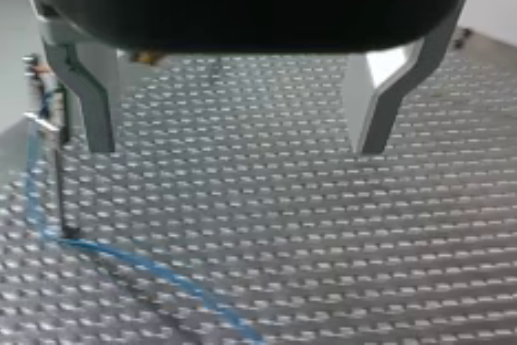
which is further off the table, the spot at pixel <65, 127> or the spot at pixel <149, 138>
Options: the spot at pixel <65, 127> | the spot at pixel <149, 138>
the spot at pixel <65, 127>
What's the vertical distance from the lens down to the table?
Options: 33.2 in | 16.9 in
16.9 in
